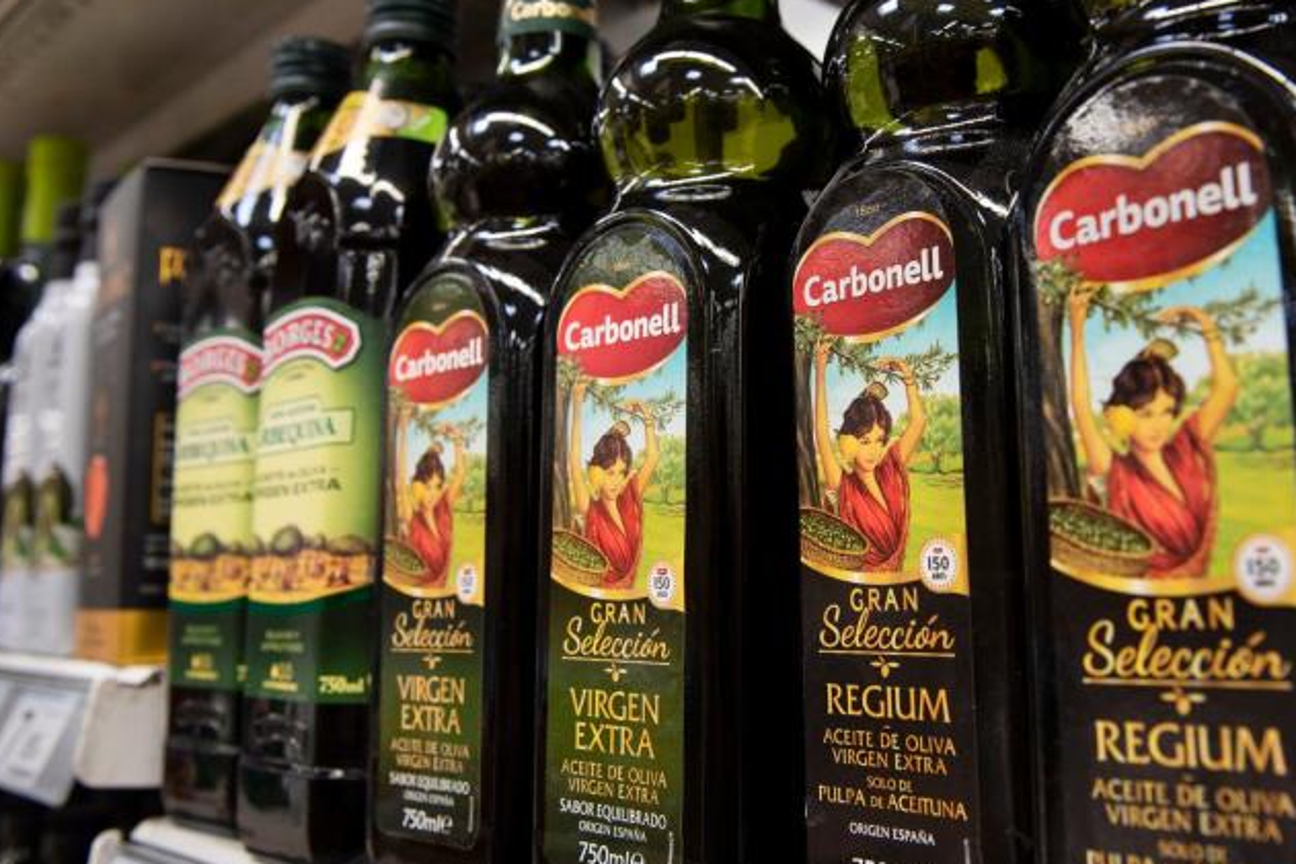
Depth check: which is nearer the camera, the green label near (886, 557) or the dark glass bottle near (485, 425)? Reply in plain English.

Of the two, the green label near (886, 557) and the dark glass bottle near (485, 425), the one nearest the camera is the green label.

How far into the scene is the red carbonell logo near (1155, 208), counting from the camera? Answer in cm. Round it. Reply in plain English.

The red carbonell logo near (1155, 208) lies at roughly 37 cm from the camera.

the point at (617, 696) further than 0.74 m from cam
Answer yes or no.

No.

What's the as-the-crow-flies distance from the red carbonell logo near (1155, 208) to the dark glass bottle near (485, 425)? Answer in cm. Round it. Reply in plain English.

Measured in 3D, the distance from the red carbonell logo near (1155, 208) to the dark glass bottle near (485, 425) is 24 cm.

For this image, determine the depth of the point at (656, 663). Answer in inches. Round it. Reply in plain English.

Seen from the camera, the point at (656, 663) lies at a depth of 18 in.

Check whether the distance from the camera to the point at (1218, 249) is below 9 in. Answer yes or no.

No.

